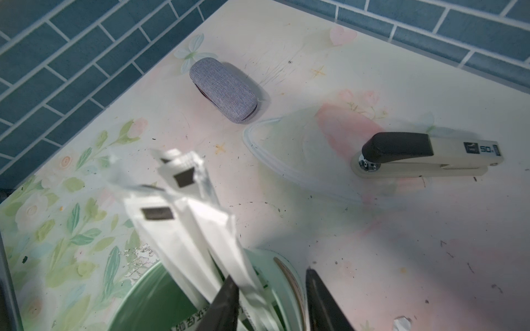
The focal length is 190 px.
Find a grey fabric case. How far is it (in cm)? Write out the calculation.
Location: (224, 90)
Endpoints: (211, 101), (235, 76)
Apparent size = sqrt((235 - 211)**2 + (101 - 76)**2) = 35 px
Real size ~ 5.9 cm
Depth = focal length * real size / apparent size = 190 * 5.9 / 35 = 32.0 cm
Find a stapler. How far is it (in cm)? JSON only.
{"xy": [430, 154], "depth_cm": 20.5}
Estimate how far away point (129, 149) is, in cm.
35.3
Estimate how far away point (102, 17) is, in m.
0.37
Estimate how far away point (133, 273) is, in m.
0.27
